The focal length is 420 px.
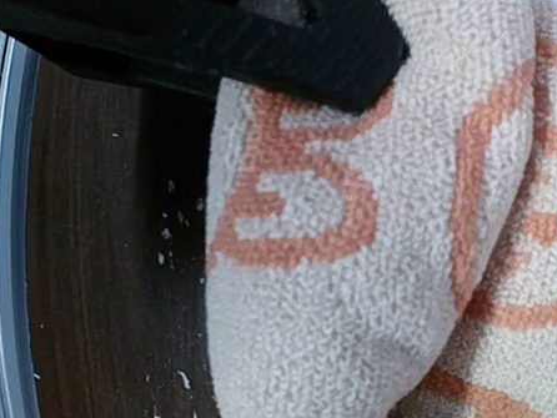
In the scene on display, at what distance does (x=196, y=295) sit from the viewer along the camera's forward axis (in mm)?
122

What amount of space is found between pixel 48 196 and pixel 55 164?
15 mm

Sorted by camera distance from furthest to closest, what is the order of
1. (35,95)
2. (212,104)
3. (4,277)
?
(4,277) → (35,95) → (212,104)

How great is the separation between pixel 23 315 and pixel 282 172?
0.194 m

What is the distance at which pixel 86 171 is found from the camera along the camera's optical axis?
0.152 metres

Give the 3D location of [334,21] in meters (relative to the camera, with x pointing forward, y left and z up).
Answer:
(0.059, -0.008, 0.028)

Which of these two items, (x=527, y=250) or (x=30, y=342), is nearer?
(x=527, y=250)

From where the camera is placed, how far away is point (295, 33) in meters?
0.058

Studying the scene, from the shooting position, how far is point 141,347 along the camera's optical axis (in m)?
0.137

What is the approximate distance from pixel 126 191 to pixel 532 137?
0.399ft

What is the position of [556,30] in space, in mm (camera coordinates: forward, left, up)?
(62, -52, 32)

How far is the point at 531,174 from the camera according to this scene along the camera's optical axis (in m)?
0.064

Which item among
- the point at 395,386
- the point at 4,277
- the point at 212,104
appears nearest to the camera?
the point at 395,386

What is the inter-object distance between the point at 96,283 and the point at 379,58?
0.437ft

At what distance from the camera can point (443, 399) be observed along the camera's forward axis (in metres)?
0.070

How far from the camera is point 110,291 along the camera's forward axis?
0.474 feet

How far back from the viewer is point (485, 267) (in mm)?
63

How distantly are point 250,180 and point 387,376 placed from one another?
3.5 centimetres

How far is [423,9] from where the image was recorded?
5.9 centimetres

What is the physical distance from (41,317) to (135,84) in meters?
0.142

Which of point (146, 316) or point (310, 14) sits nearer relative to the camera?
point (310, 14)

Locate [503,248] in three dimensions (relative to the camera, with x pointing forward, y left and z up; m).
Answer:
(0.066, -0.039, -0.007)

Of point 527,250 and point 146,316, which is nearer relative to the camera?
point 527,250
